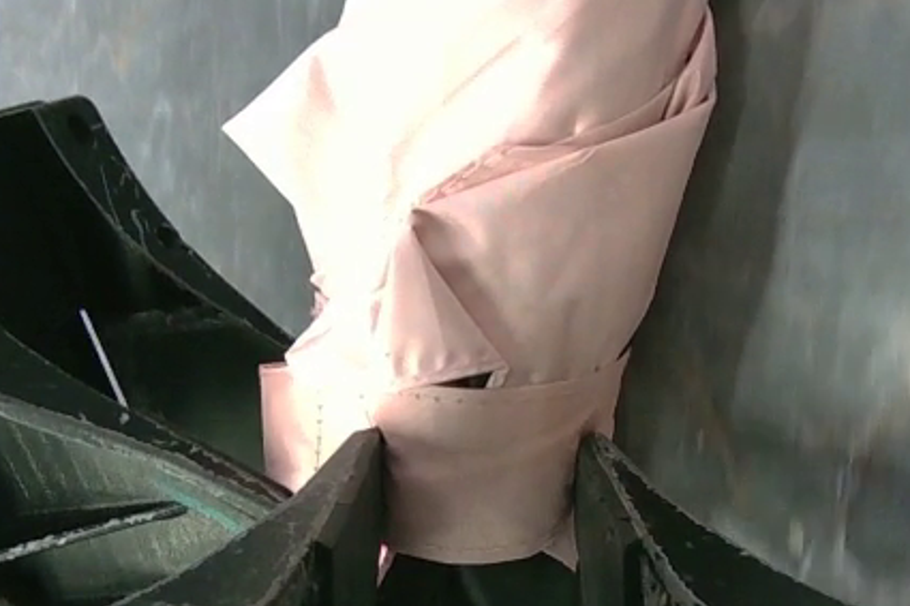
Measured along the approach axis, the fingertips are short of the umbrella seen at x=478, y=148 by 2.4cm.
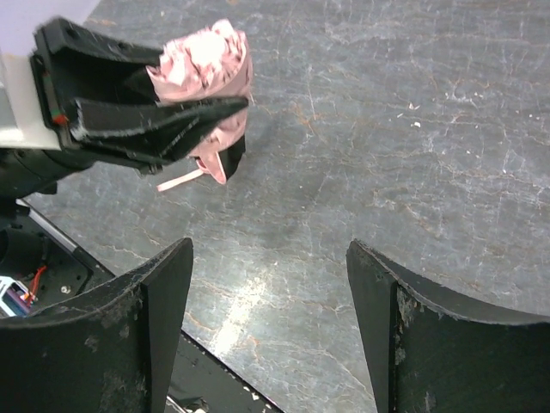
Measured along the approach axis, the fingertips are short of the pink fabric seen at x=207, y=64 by 13.0cm.
